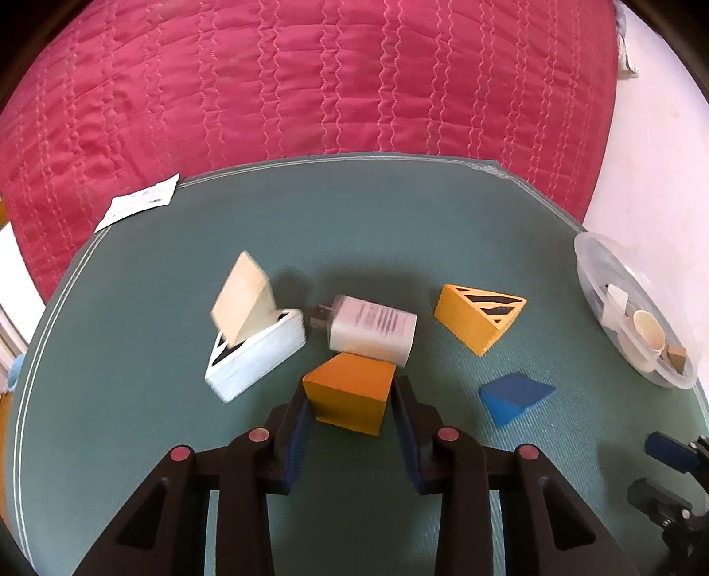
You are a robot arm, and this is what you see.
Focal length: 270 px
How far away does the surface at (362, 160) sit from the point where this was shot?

395 millimetres

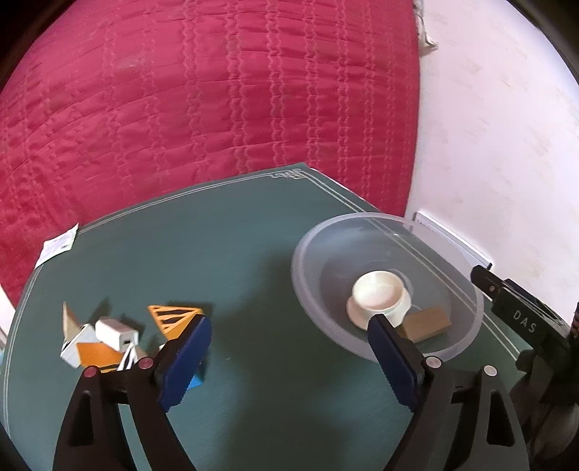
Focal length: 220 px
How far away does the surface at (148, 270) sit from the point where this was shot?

268 millimetres

